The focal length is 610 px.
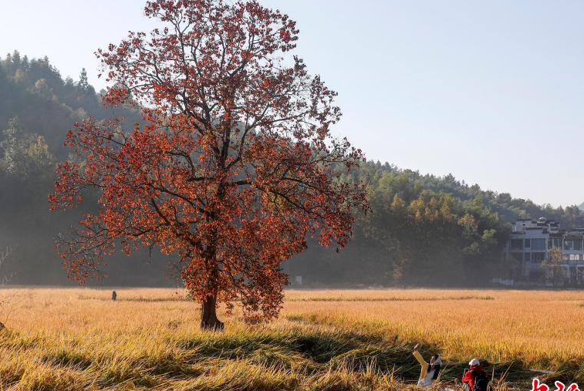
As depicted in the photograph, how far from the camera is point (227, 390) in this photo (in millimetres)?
8365

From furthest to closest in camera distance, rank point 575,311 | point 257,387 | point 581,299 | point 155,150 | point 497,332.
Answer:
point 581,299 → point 575,311 → point 497,332 → point 155,150 → point 257,387

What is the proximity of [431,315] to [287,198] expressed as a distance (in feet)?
51.3

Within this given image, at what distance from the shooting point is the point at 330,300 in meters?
46.0

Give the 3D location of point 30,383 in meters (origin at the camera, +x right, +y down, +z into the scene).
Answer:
(-2.95, 2.12, 6.90)

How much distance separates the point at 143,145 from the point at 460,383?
32.7 feet

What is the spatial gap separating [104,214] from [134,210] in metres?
0.85

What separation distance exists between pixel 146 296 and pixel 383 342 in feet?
93.7

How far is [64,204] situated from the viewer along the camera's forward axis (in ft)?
54.8

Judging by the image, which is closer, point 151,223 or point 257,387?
point 257,387

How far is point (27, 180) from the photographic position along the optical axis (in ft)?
257

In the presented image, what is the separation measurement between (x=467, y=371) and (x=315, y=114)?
35.3 feet

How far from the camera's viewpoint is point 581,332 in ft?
79.3

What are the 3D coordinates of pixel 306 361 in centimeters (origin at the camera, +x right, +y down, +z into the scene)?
(30, 337, 1239)

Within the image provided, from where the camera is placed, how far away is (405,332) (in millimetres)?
20621

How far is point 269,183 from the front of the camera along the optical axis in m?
17.5

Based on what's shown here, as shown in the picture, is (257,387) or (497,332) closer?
(257,387)

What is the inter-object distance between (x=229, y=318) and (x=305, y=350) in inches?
399

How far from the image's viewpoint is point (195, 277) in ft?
56.7

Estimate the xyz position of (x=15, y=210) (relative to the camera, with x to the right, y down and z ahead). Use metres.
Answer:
(-34.75, 1.94, 77.24)

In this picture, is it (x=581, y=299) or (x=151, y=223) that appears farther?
(x=581, y=299)

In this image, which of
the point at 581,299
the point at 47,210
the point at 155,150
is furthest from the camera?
the point at 47,210

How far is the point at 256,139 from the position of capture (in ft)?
60.7
